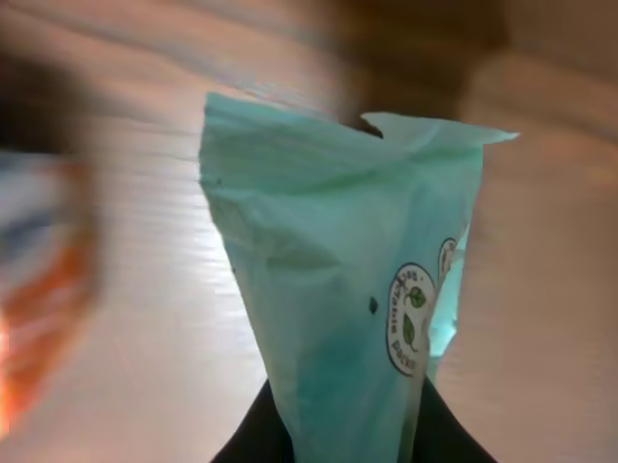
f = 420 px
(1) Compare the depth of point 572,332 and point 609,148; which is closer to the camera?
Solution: Point 609,148.
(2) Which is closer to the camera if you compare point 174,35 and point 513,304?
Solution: Point 174,35.
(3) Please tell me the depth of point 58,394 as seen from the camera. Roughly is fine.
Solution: 8 inches.
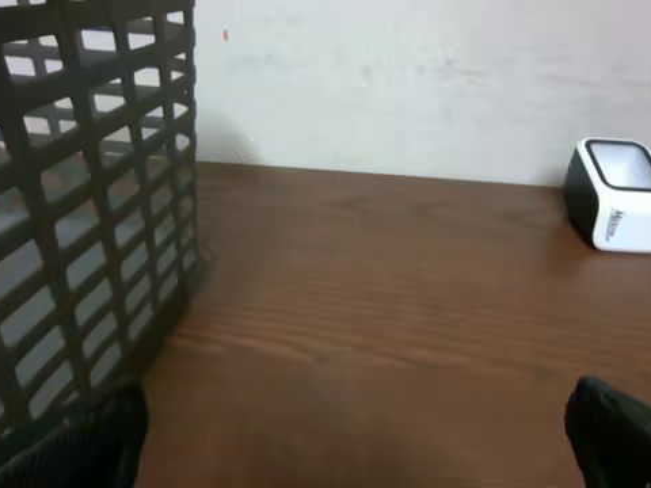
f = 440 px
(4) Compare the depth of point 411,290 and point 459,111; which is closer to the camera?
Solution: Point 411,290.
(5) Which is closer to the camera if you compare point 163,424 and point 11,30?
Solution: Point 11,30.
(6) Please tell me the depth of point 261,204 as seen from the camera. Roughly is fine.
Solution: 21 inches.
